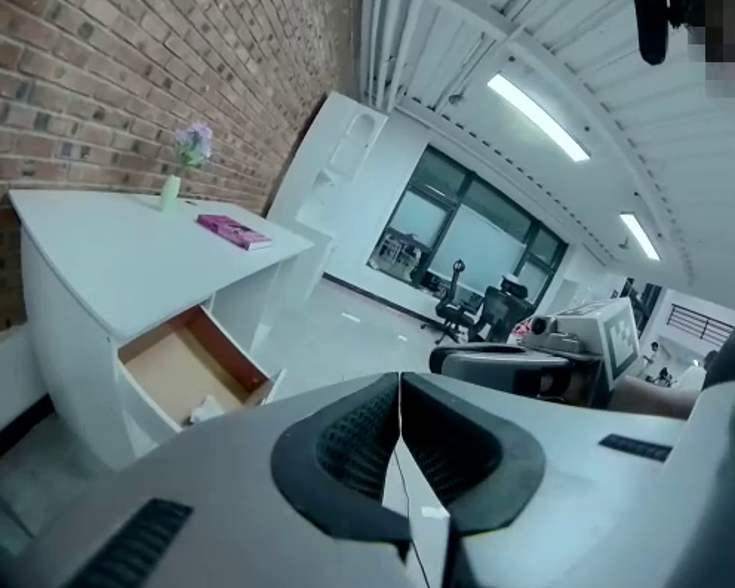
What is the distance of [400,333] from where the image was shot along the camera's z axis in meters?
2.916

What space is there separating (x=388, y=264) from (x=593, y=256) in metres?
4.387

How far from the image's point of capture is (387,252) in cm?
360.1

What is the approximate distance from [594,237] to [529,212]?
1.729 metres

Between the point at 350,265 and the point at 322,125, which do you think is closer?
the point at 322,125

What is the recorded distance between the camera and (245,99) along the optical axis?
87.5 cm

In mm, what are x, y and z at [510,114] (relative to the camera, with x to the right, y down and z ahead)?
(1691, -2155, 1843)

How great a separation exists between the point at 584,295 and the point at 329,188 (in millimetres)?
4958

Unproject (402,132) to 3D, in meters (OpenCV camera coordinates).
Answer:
(0.469, -2.408, 2.791)

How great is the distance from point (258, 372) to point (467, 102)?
3.405m

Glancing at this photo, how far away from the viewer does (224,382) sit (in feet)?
1.979

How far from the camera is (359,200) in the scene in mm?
3110

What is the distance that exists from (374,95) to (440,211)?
2.058 metres

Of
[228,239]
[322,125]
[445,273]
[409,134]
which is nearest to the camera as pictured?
[228,239]

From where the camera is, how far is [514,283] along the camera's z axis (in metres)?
2.080

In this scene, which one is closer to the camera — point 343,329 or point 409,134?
point 343,329

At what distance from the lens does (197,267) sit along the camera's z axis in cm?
49.2

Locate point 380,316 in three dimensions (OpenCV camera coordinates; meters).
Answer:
(0.175, 0.318, 3.181)

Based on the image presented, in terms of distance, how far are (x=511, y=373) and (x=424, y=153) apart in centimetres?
385.8

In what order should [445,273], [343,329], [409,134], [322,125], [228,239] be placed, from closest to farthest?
1. [228,239]
2. [322,125]
3. [343,329]
4. [409,134]
5. [445,273]

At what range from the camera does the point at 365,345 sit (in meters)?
2.284

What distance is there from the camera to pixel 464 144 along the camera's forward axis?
276.0cm

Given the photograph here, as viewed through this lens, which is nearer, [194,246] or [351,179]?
[194,246]
